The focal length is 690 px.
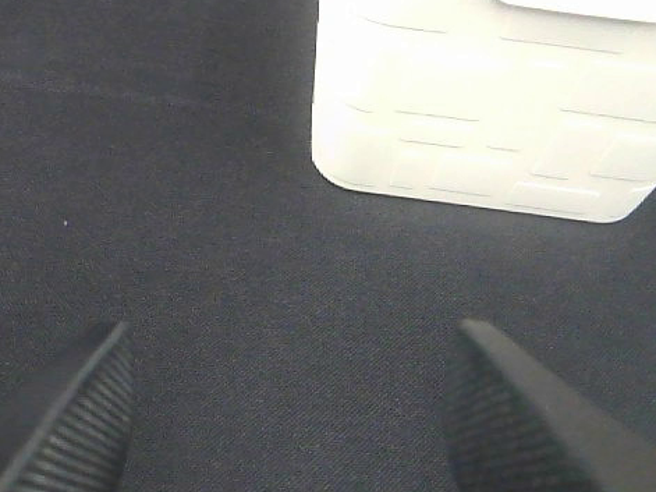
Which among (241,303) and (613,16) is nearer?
(613,16)

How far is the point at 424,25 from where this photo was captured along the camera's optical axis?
331mm

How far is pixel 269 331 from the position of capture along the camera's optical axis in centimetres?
39.6

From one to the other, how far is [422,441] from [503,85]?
18.8 cm

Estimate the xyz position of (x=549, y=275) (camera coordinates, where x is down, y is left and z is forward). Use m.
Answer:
(0.017, -0.136, 0.441)

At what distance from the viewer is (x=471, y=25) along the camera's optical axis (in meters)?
0.33

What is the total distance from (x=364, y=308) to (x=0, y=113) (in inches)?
10.92

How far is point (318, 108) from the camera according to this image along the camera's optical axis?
0.42 m

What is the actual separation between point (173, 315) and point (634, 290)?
0.28 m

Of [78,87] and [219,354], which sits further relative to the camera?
[78,87]

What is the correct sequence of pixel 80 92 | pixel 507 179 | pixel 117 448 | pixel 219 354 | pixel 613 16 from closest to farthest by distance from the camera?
pixel 117 448 < pixel 613 16 < pixel 219 354 < pixel 507 179 < pixel 80 92

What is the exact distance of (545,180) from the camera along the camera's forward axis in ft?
1.40

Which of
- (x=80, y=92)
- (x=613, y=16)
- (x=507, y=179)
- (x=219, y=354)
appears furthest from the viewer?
(x=80, y=92)

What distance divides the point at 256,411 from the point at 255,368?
0.93 inches

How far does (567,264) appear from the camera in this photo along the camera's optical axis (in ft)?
1.47

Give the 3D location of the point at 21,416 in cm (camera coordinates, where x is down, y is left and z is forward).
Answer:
(2.0, 3.6, 8.3)

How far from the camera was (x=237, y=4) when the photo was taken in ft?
1.81

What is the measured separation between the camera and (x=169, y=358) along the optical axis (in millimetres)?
379

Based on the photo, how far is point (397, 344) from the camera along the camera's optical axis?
0.40 metres

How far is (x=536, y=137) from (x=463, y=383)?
307 millimetres

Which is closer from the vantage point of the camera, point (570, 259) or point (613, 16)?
point (613, 16)

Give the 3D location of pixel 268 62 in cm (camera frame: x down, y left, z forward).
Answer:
(-14.0, 4.5, 51.9)

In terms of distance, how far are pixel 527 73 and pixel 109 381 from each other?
303 mm
